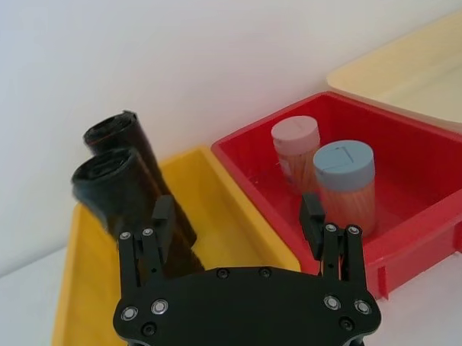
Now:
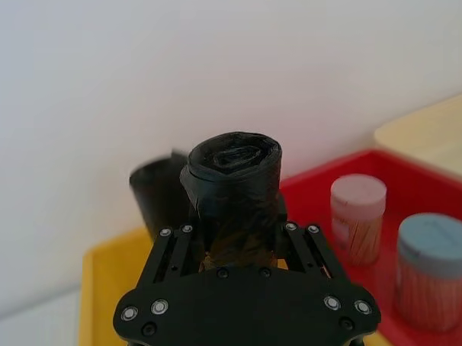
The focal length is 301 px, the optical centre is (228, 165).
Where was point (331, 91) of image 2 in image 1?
[276, 42]
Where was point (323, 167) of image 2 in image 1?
[277, 113]
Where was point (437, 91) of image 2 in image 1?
[393, 26]
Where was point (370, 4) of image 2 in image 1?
out of view
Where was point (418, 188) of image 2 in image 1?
[359, 122]
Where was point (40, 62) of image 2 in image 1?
[3, 52]
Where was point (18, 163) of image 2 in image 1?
[7, 139]
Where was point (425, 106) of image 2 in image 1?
[384, 43]
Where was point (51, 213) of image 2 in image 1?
[43, 178]
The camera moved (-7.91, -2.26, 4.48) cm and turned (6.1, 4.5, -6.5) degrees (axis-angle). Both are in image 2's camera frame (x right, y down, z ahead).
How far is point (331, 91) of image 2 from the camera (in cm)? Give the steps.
Match in image 1: (276, 42)
Lens distortion: small
Without the rotation = (276, 42) rotated by (-6.1, -4.5, 6.5) degrees = (262, 84)
Shift in x = 262 - 331 = -69 px
Pixels from centre = 262 - 228 = 34 px
Depth = (focal length * move right - pixels from centre * move ahead) / shift = (301 * (-7.91) - 34 * 4.48) / (-69) = (-2380.91 - 152.32) / (-69) = -2533.23 / (-69) = 36.7 cm
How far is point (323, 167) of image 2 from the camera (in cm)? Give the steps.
Match in image 1: (277, 113)
Lens distortion: small
Without the rotation = (277, 113) rotated by (-6.1, -4.5, 6.5) degrees = (256, 150)
Shift in x = 256 - 323 = -67 px
Pixels from centre = 256 - 228 = 28 px
Depth = (focal length * move right - pixels from centre * move ahead) / shift = (301 * (-7.91) - 28 * 4.48) / (-67) = (-2380.91 - 125.44) / (-67) = -2506.35 / (-67) = 37.4 cm
